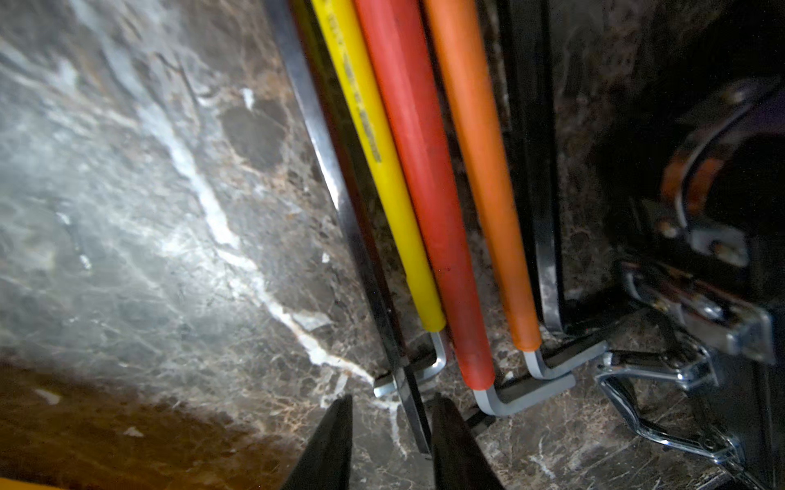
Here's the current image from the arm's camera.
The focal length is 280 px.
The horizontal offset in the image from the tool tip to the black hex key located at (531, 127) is 0.040 m right.
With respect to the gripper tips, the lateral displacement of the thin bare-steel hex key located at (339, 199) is 0.015 m left.
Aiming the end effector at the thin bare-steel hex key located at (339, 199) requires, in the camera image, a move up.
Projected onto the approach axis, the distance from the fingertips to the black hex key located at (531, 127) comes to 0.024 m.
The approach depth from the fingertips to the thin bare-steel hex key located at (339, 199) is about 0.013 m.
